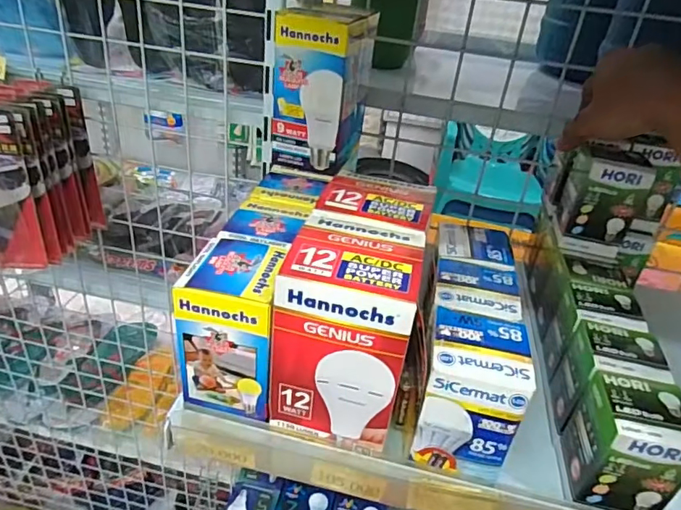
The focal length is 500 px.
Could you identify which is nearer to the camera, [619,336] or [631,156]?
[619,336]

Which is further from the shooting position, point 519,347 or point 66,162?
point 66,162

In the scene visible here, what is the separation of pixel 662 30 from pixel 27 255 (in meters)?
0.768

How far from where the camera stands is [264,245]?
0.347 metres

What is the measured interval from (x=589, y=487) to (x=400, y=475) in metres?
0.123

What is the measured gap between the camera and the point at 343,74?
414 millimetres

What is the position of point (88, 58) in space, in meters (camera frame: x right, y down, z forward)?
(-0.368, -0.287, 0.720)

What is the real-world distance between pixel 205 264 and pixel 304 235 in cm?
6.8

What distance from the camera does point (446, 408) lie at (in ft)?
1.009

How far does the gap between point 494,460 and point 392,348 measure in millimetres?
110

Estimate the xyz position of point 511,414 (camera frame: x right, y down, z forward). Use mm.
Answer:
(101, 95, 297)

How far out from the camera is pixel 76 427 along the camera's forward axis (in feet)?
3.685

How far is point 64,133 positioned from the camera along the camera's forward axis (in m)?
0.639

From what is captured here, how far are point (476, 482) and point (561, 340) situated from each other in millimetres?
155

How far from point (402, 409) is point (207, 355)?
14.4 centimetres

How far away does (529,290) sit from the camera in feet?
1.790

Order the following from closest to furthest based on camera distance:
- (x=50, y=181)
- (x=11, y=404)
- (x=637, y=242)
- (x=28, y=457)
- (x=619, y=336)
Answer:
(x=619, y=336), (x=637, y=242), (x=50, y=181), (x=11, y=404), (x=28, y=457)

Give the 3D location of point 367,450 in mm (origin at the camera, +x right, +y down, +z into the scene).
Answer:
(18, 133, 340)

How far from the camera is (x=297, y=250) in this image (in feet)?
0.985

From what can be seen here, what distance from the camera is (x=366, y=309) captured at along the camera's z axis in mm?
278

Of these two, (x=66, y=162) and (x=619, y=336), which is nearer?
(x=619, y=336)

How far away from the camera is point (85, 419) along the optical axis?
113.0 centimetres

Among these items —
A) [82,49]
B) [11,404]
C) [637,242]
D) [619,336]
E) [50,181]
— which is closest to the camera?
[619,336]
